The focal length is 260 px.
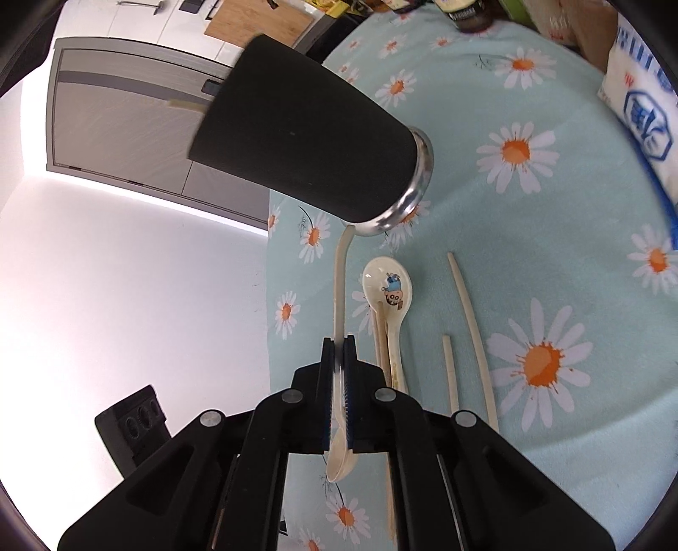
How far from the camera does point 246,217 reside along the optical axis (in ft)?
5.300

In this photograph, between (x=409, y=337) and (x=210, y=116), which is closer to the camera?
(x=210, y=116)

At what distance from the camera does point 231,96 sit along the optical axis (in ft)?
0.345

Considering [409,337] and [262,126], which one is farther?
[409,337]

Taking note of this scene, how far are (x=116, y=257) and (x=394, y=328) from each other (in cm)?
151.2

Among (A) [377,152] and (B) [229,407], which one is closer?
(A) [377,152]

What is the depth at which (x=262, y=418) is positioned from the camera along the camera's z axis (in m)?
0.066

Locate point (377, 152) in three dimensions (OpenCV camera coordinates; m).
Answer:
(0.028, -0.089, 0.164)

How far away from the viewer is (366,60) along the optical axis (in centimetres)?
31.1

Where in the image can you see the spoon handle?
[340, 288]

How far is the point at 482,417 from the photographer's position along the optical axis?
11.7 centimetres

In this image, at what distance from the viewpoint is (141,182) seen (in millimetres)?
1138

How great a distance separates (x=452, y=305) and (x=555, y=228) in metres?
0.082

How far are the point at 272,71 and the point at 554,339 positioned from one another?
21.0 cm

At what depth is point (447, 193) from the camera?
170mm

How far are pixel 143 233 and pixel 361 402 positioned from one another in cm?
160.8

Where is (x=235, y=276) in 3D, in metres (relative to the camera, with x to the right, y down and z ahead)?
(-0.612, -0.033, 1.505)

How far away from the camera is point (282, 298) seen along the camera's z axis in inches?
13.19
